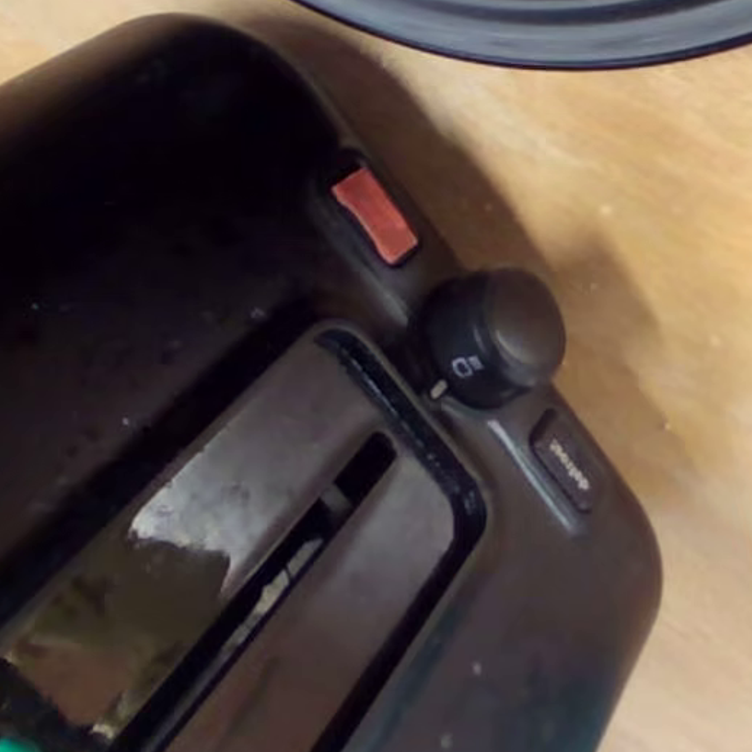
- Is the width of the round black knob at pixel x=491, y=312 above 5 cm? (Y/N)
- N
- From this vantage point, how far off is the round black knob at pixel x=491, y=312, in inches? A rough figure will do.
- About 11 in from the camera.
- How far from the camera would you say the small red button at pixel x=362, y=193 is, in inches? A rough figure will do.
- Close to 11 in.
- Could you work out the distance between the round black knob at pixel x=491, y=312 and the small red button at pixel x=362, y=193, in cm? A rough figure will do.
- Around 5 cm, point to point.
